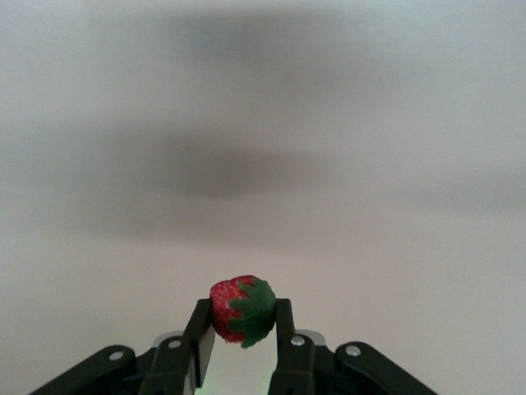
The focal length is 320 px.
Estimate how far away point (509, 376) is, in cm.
39.5
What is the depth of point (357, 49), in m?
0.23
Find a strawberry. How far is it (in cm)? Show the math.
Position in the image: (243, 299)
Edge pixels: (240, 275), (247, 348)
Size in pixels = sqrt((247 - 240)^2 + (348 - 275)^2) = 73 px
True size: about 3.3 cm
Depth = focal length * true size / size in pixels = 320 * 3.3 / 73 = 14.5 cm
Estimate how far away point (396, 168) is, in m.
0.28
